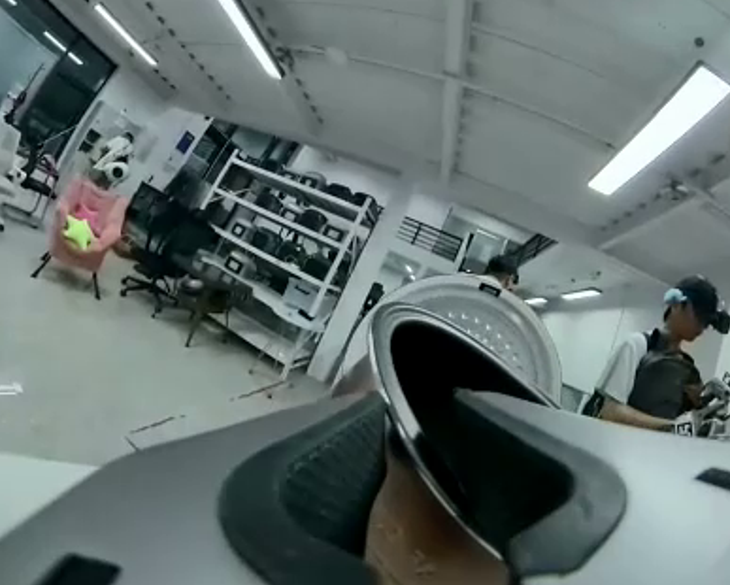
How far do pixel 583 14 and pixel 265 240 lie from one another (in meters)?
3.344

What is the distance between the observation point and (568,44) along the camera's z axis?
3.238ft

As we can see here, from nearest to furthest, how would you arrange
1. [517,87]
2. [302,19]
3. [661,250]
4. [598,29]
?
1. [598,29]
2. [517,87]
3. [302,19]
4. [661,250]

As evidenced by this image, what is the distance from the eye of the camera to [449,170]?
2.854m

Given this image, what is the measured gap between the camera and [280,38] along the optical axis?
6.840 ft

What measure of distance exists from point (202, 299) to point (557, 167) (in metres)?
3.488

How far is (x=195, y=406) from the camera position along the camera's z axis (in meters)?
1.717

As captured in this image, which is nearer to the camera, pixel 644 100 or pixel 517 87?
pixel 644 100

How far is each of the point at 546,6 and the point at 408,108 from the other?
5.404 ft

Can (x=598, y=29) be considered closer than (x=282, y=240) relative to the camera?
Yes

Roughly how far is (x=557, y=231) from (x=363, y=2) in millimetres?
2962

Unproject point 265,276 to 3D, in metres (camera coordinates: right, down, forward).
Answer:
(-1.261, -0.185, 3.566)

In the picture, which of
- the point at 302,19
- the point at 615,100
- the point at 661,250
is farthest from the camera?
the point at 661,250

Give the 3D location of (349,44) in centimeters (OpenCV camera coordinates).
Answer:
(-20.4, -203.1, 185.3)

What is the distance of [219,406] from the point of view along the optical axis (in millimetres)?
1855

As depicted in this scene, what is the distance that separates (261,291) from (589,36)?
3.489 metres

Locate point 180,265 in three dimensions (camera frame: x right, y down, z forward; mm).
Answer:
(-1734, -214, 2495)

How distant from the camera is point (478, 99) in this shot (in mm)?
1823

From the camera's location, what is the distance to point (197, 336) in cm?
264.8

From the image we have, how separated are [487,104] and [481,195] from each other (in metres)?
1.285

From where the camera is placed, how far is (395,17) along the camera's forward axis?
142.6 cm

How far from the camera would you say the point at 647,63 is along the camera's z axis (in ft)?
2.511
